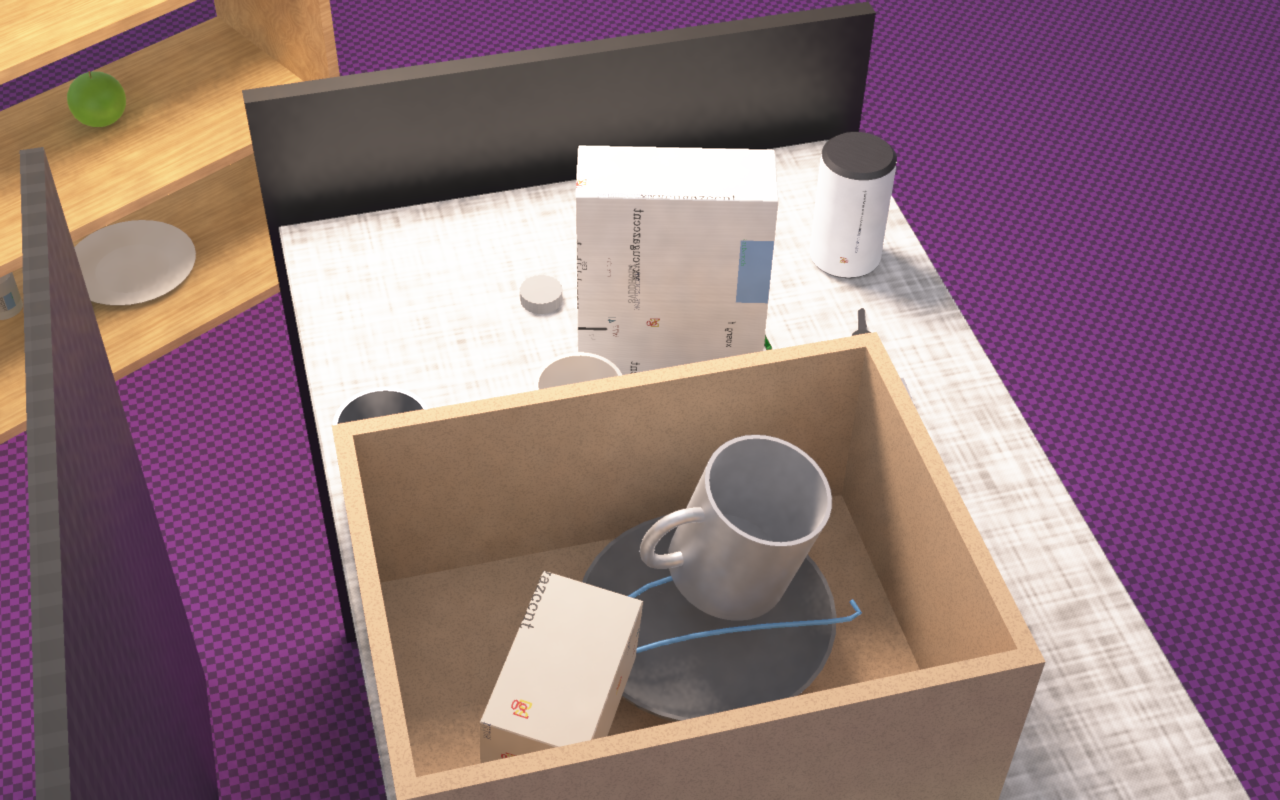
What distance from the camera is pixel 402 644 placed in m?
1.21

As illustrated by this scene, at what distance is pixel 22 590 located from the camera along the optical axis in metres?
2.09

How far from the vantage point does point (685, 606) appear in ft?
4.04

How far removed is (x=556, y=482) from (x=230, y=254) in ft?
4.75

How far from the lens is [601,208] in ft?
4.07

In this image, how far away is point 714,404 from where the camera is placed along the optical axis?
119.9 cm

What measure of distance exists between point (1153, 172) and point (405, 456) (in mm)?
1917

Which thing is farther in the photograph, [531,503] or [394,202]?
[394,202]

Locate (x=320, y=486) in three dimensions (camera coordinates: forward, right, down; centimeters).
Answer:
(182.9, -35.6, 9.6)

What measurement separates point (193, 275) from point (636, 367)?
1.32 m

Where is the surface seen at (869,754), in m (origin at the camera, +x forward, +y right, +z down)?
(1.035, 0.145, 0.224)

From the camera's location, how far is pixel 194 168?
7.360 feet

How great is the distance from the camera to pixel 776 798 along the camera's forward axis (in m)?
1.04

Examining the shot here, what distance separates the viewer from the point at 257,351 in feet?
7.86

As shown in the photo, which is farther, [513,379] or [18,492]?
[18,492]

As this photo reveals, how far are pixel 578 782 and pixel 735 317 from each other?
18.53 inches

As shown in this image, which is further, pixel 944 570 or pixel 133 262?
pixel 133 262
